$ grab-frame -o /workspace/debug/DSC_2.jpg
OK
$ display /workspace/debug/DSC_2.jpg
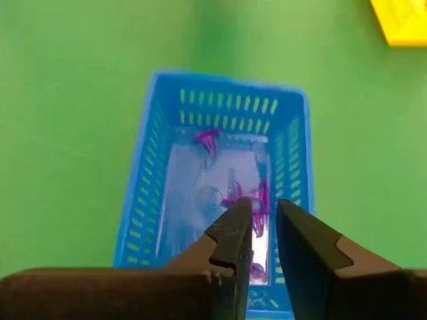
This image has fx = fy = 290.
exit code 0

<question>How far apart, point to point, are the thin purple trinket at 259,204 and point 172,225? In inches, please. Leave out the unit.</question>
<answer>2.7</answer>
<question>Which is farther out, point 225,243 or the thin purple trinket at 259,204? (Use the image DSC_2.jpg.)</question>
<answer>thin purple trinket at 259,204</answer>
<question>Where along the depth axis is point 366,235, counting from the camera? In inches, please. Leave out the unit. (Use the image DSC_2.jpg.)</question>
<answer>8.9</answer>
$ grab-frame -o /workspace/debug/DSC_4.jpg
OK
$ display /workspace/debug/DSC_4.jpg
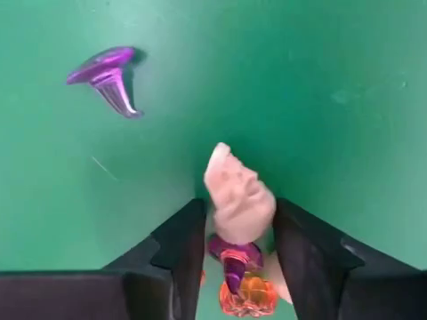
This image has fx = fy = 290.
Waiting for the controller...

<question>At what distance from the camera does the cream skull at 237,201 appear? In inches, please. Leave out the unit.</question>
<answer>3.7</answer>
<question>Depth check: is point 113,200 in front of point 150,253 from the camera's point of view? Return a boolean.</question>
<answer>false</answer>
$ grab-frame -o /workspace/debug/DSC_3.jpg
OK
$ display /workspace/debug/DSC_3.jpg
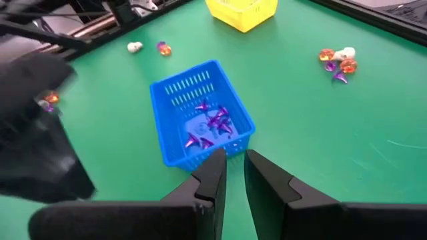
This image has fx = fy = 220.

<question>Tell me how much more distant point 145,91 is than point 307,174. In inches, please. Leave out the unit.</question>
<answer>6.5</answer>
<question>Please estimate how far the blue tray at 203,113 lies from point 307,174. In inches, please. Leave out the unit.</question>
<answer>6.9</answer>
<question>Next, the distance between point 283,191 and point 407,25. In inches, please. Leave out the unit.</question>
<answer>17.6</answer>
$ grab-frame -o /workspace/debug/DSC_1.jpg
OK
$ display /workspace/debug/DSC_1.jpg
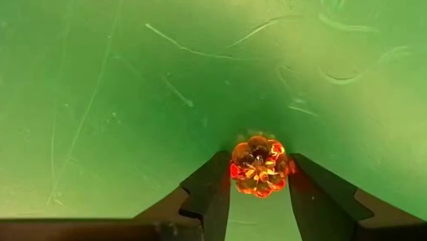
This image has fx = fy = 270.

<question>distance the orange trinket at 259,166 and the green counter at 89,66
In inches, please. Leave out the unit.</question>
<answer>2.6</answer>
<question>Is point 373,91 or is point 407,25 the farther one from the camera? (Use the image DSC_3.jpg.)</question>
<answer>point 407,25</answer>
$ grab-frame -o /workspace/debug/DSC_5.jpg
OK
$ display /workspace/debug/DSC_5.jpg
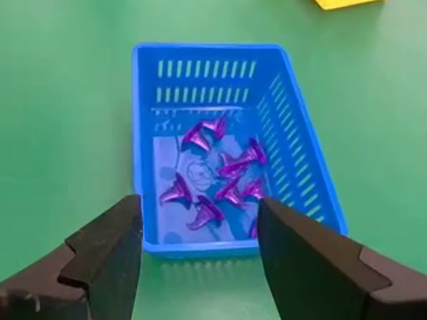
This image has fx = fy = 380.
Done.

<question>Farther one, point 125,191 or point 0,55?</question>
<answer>point 0,55</answer>
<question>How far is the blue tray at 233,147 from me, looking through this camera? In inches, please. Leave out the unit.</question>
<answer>11.6</answer>
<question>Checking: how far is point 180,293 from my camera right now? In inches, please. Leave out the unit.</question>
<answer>9.1</answer>
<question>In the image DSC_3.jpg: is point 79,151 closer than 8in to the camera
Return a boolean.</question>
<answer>false</answer>
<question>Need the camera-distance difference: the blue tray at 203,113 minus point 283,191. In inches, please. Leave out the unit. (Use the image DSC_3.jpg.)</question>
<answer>11.2</answer>
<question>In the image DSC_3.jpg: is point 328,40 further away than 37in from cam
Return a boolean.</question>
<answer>false</answer>
